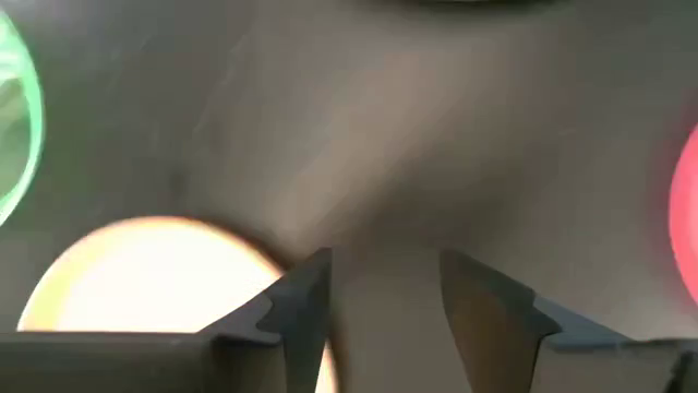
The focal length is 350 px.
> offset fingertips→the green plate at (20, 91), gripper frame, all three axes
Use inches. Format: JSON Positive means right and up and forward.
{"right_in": -8.0, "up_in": 1.8, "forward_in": 4.5}
